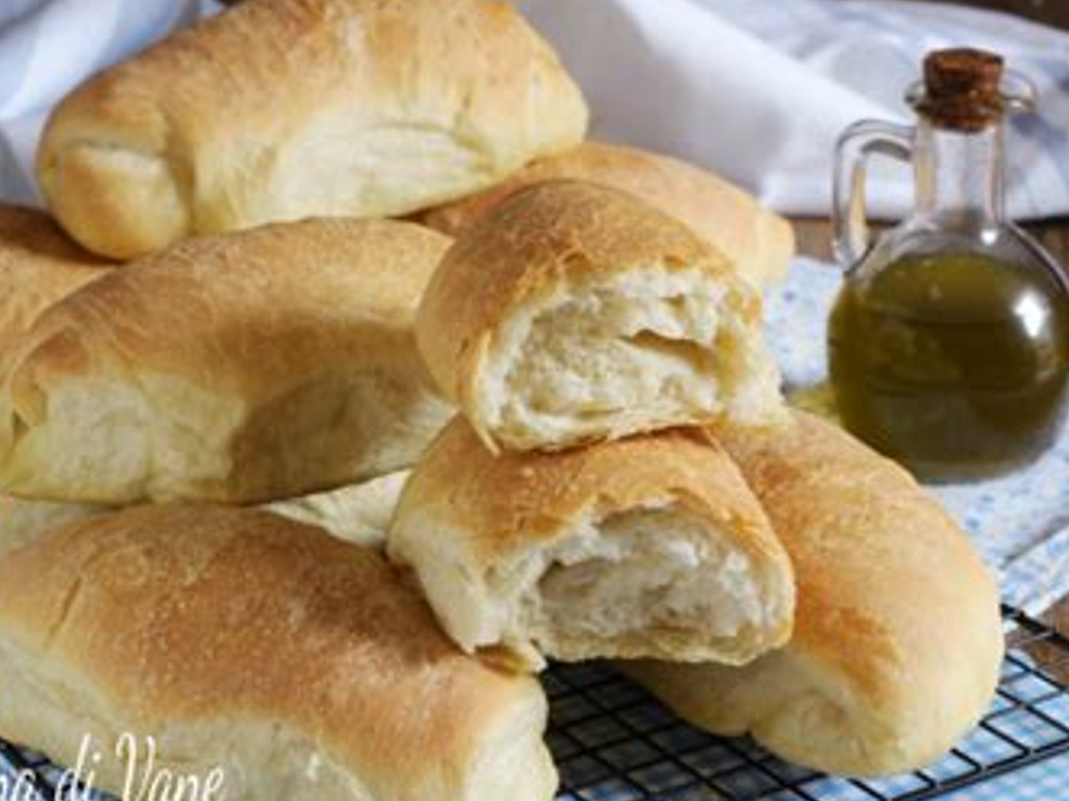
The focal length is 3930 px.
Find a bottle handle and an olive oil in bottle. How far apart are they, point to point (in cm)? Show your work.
Bottle handle: pixel (854, 179), depth ≈ 119.7 cm
Olive oil in bottle: pixel (951, 295), depth ≈ 115.4 cm
Offset across the image ≈ 4.4 cm
Depth offset = 119.7 − 115.4 = 4.3 cm
Straight-line distance = √(offset across the image² + depth offset²) = √(4.4² + 4.3²) = 6.2 cm
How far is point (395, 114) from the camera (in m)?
1.187
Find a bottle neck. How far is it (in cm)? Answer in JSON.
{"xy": [957, 176], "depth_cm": 115.3}
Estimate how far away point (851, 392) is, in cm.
117.4
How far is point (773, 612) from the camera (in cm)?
96.3
